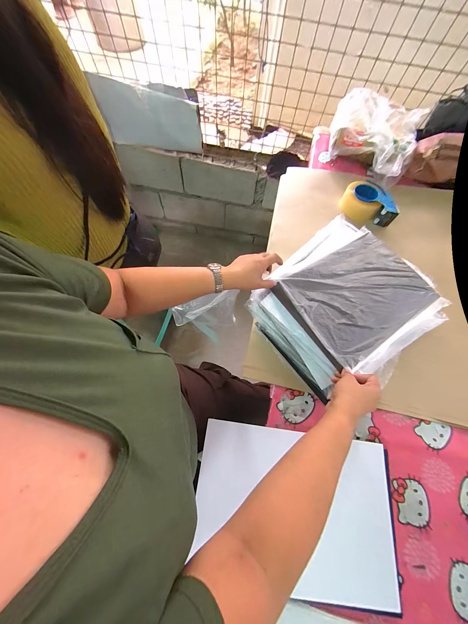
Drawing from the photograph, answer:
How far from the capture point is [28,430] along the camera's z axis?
15.3cm

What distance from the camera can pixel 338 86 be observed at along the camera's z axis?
0.788 meters

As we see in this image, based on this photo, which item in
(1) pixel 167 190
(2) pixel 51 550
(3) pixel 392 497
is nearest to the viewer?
(2) pixel 51 550

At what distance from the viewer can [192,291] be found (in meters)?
0.437

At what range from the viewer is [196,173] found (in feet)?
3.732

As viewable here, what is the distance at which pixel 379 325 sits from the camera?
50.4cm

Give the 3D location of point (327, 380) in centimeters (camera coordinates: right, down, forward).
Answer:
(20.2, 14.7, 47.1)

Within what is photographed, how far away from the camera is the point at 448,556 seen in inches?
16.24

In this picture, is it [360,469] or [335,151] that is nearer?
[360,469]

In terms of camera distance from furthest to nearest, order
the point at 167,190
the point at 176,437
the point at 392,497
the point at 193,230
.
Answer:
the point at 193,230, the point at 167,190, the point at 392,497, the point at 176,437

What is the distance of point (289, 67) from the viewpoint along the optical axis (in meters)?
0.772

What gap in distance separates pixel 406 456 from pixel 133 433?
574mm

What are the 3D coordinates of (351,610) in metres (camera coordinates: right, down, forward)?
(0.201, 0.511, 0.374)

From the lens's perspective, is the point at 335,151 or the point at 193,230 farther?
the point at 193,230

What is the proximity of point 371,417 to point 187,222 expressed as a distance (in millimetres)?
1402

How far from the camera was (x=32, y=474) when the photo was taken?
0.481 ft

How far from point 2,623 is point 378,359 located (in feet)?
1.854

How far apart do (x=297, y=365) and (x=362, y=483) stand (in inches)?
10.20

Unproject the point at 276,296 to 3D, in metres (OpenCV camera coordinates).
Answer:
(0.102, -0.038, 0.520)

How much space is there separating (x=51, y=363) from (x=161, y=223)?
4.795ft

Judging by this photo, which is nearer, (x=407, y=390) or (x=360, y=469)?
(x=360, y=469)

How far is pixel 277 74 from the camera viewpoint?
0.795 meters

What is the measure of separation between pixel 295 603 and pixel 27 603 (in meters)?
0.480
